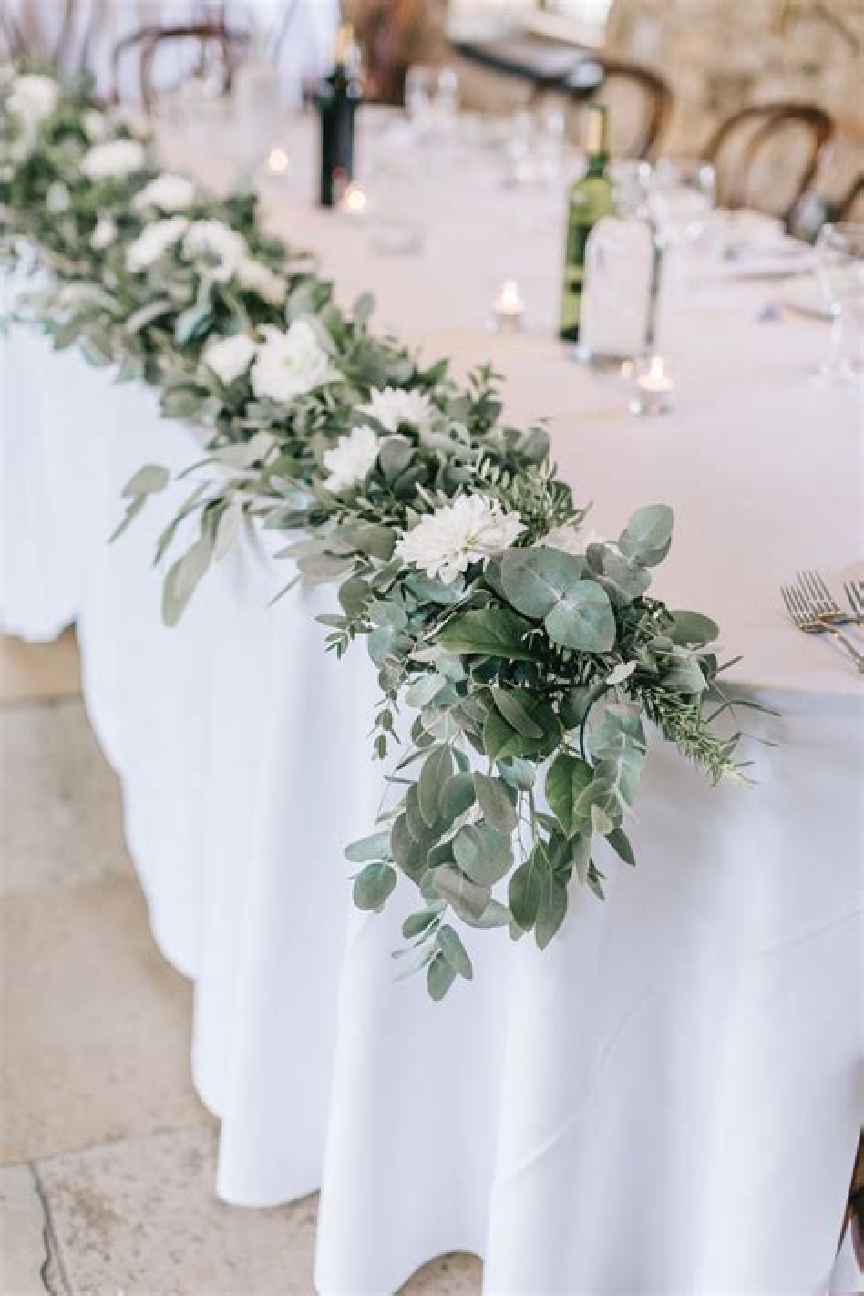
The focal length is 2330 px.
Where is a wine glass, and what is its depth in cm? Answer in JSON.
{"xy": [680, 216], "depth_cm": 318.9}
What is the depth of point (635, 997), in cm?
218.8
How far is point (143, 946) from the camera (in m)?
2.930
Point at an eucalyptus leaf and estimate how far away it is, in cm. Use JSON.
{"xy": [489, 635], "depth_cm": 200.5}
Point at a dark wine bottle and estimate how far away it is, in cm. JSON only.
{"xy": [586, 219], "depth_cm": 284.7}
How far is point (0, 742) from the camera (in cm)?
337.5
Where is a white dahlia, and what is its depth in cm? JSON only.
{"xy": [458, 536], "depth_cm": 206.4}
